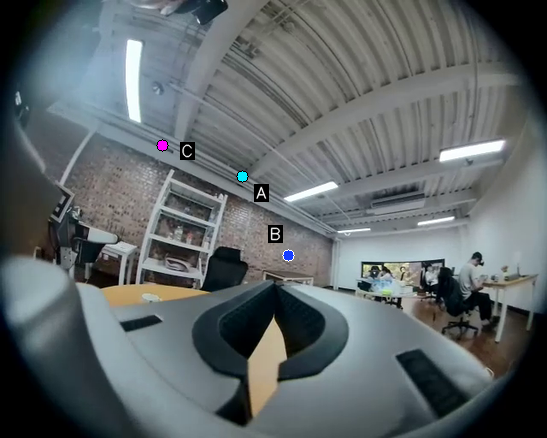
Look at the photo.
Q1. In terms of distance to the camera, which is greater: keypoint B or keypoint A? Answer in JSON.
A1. {"answer": "keypoint B"}

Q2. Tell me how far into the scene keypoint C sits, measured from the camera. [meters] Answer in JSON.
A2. {"answer_m": 1.71}

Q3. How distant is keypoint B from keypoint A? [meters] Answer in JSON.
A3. {"answer_m": 2.56}

